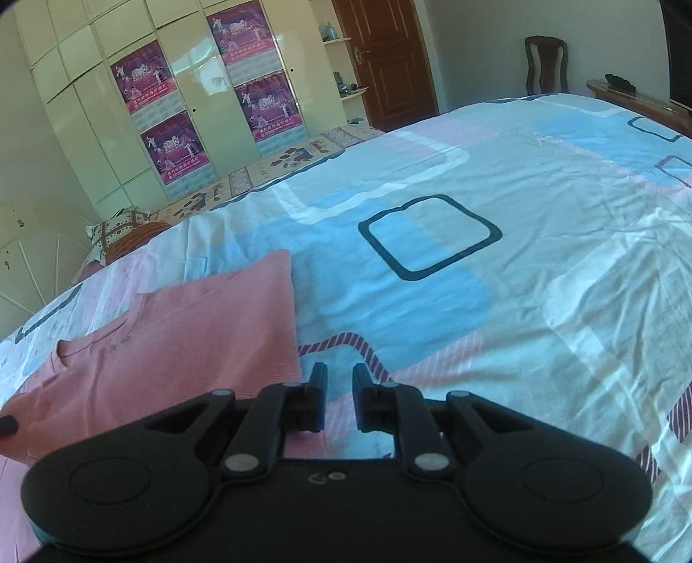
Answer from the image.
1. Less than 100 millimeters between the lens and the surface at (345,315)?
no
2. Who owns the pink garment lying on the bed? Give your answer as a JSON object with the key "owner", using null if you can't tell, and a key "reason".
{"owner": null, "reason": "The photo doesn't show who the garment belongs to."}
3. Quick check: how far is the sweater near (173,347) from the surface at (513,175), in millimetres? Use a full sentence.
The distance from the sweater near (173,347) to the surface at (513,175) is 399 millimeters.
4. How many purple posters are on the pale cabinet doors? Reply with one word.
Four
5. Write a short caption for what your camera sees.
Pink garment on a patterned bed
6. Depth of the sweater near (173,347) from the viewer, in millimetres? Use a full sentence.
The distance between the camera and the sweater near (173,347) comes out to 262 millimeters.
